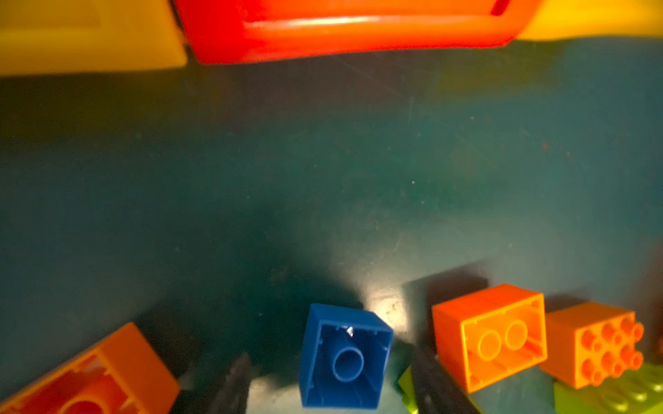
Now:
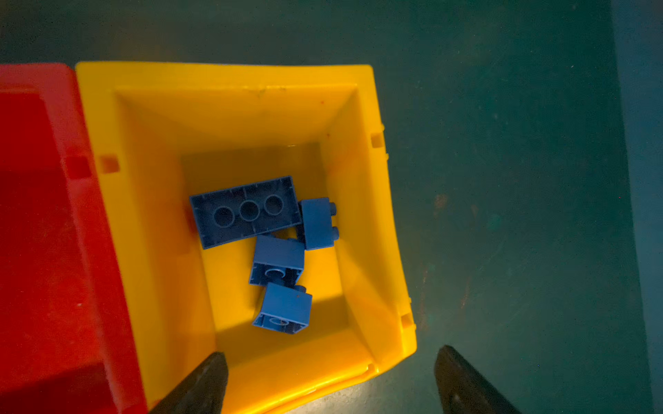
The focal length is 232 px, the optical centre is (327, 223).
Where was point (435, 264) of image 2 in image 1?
out of view
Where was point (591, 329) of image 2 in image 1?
out of view
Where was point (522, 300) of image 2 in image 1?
out of view
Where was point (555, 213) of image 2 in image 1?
out of view
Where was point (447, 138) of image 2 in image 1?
out of view
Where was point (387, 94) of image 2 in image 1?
out of view
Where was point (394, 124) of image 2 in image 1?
out of view
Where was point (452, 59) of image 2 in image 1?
out of view
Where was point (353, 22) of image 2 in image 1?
out of view
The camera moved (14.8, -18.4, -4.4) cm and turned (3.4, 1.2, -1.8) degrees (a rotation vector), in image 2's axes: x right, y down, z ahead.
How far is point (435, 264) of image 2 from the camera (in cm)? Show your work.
Same point in image 1: out of view, so can't triangulate
Estimated depth ≈ 21.7 cm
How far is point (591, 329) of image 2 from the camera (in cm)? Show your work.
Same point in image 1: out of view, so can't triangulate
Estimated depth ≈ 27.6 cm
